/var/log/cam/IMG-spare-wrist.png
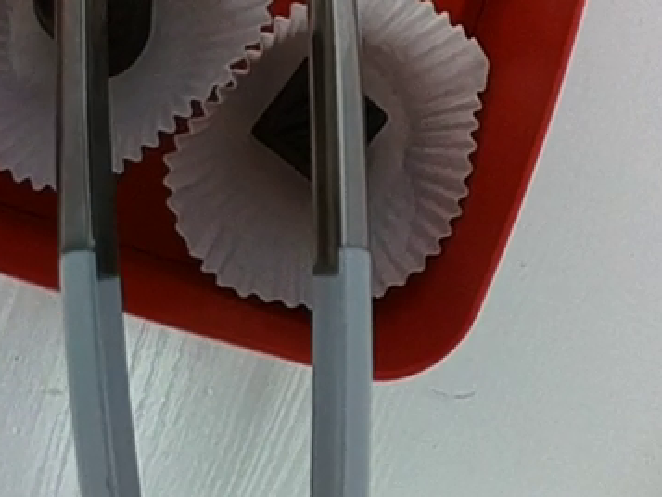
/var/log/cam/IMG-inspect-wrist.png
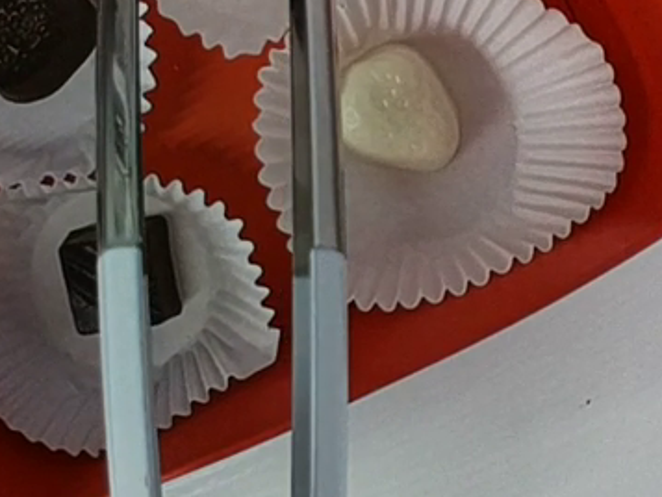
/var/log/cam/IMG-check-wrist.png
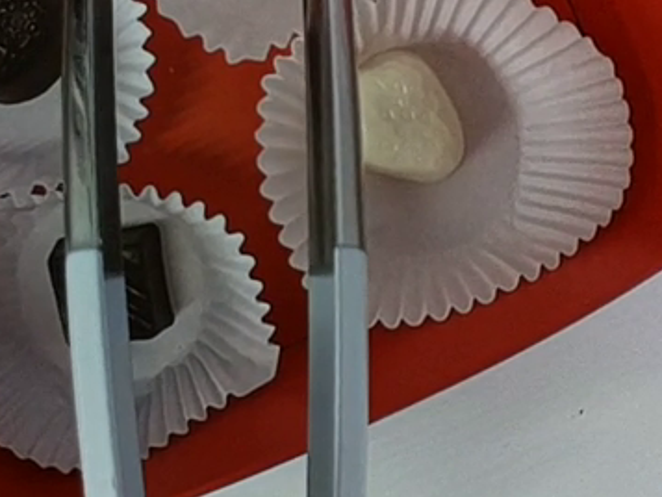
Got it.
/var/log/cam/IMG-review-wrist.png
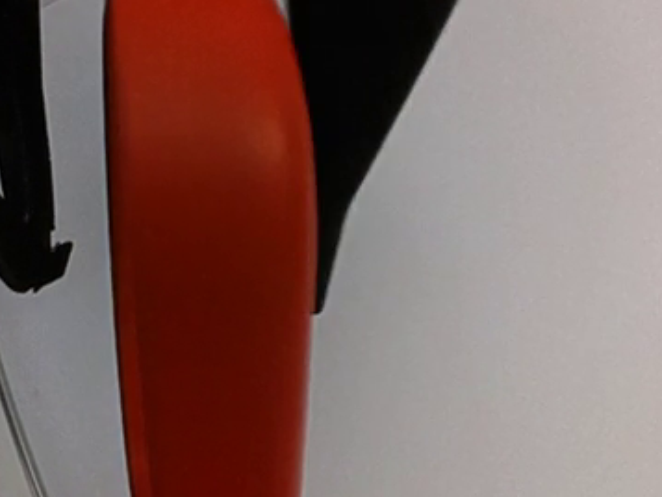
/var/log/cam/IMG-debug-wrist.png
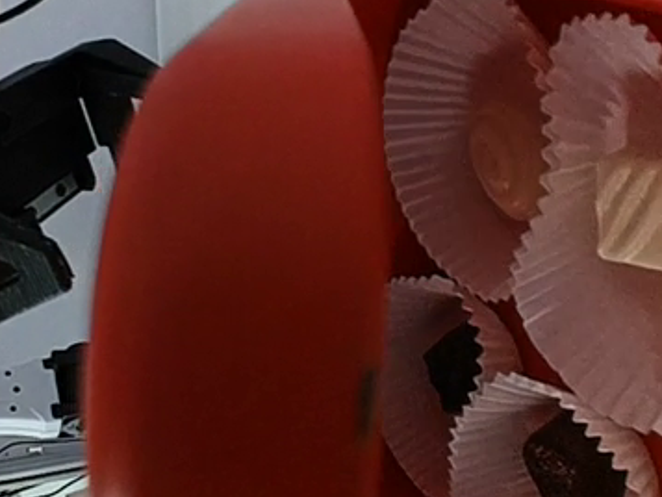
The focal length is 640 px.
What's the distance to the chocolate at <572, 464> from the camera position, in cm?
From the lens, the chocolate at <572, 464> is about 16.4 cm away.
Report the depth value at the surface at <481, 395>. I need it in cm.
The distance between the lens and the surface at <481, 395> is 17.5 cm.
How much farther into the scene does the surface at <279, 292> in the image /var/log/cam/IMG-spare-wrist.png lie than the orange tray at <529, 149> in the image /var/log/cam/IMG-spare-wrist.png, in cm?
Taking the orange tray at <529, 149> in the image /var/log/cam/IMG-spare-wrist.png as the reference, the surface at <279, 292> in the image /var/log/cam/IMG-spare-wrist.png is farther away by 2.9 cm.
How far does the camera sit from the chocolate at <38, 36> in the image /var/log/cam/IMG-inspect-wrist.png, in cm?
Judging by eye, the chocolate at <38, 36> in the image /var/log/cam/IMG-inspect-wrist.png is 13.2 cm from the camera.
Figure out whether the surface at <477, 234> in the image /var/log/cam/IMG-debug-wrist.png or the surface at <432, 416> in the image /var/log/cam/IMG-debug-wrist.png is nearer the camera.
Of the surface at <432, 416> in the image /var/log/cam/IMG-debug-wrist.png and the surface at <477, 234> in the image /var/log/cam/IMG-debug-wrist.png, the camera is closer to the surface at <477, 234> in the image /var/log/cam/IMG-debug-wrist.png.
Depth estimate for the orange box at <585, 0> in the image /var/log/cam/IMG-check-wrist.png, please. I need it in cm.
Measured from the camera, the orange box at <585, 0> in the image /var/log/cam/IMG-check-wrist.png is 13.7 cm away.
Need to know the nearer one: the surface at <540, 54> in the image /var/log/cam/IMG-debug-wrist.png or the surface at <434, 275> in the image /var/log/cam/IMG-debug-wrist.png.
Of the surface at <540, 54> in the image /var/log/cam/IMG-debug-wrist.png and the surface at <434, 275> in the image /var/log/cam/IMG-debug-wrist.png, the shallower in depth is the surface at <540, 54> in the image /var/log/cam/IMG-debug-wrist.png.
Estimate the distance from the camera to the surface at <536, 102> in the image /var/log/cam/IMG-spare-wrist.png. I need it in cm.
From the lens, the surface at <536, 102> in the image /var/log/cam/IMG-spare-wrist.png is about 12.8 cm away.
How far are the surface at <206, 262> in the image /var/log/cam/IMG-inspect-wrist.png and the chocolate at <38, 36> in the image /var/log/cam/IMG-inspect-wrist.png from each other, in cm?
distance from the surface at <206, 262> in the image /var/log/cam/IMG-inspect-wrist.png to the chocolate at <38, 36> in the image /var/log/cam/IMG-inspect-wrist.png is roughly 6.9 cm
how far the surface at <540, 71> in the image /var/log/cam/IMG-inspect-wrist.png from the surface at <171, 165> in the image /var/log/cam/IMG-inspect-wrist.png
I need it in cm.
A straight line from the surface at <540, 71> in the image /var/log/cam/IMG-inspect-wrist.png to the surface at <171, 165> in the image /var/log/cam/IMG-inspect-wrist.png would be 9.3 cm long.
